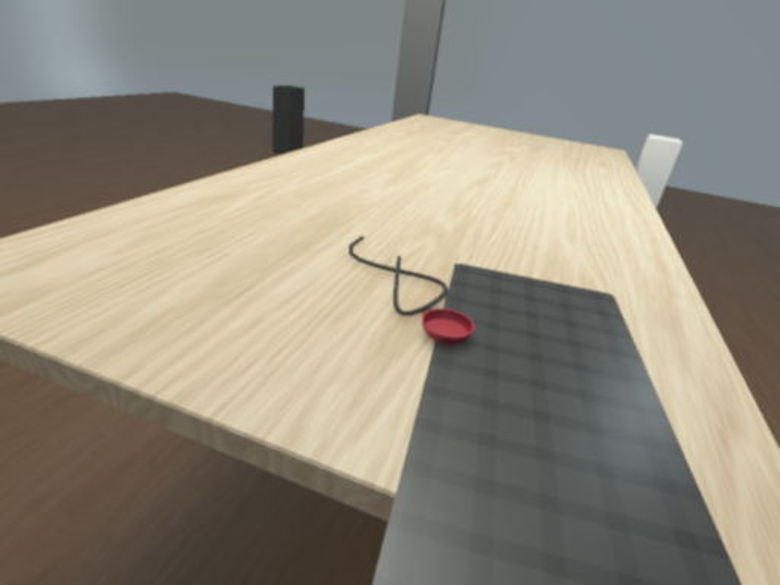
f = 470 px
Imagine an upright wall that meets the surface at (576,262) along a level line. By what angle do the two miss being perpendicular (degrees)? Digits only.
0

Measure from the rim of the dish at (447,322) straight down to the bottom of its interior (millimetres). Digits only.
10

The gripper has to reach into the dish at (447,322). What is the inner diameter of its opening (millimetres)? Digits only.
49

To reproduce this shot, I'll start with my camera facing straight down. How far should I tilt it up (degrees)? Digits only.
62

